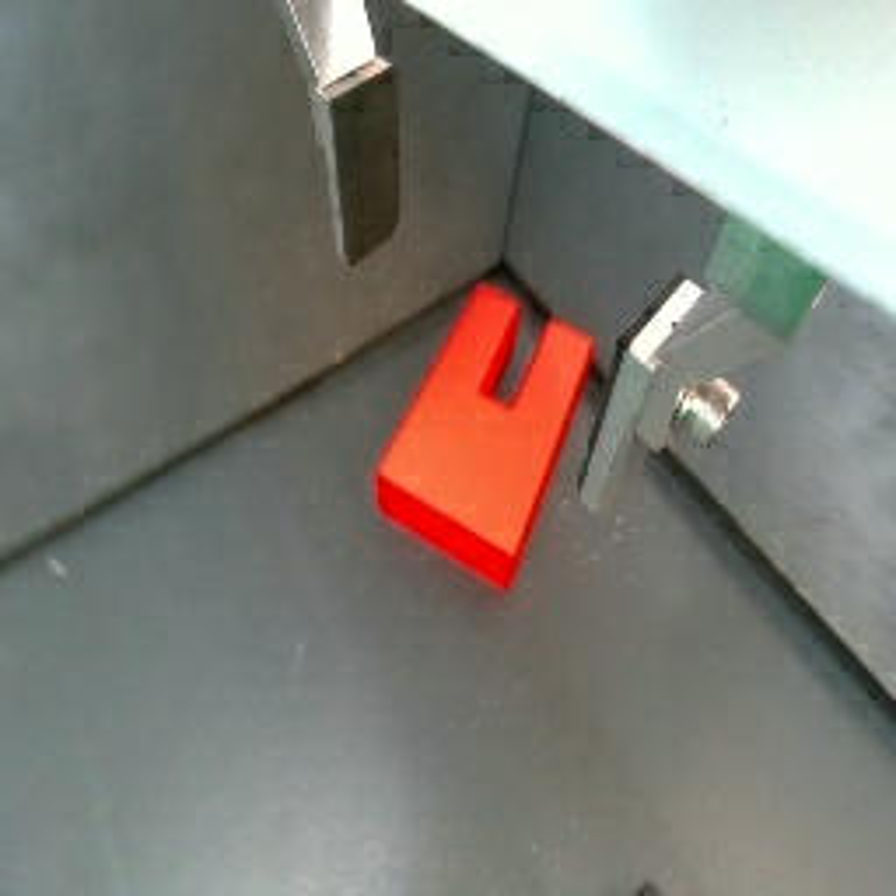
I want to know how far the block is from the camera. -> The camera depth at the block is 9.3 inches.
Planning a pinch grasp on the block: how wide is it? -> The real width of the block is roughly 2.5 inches.
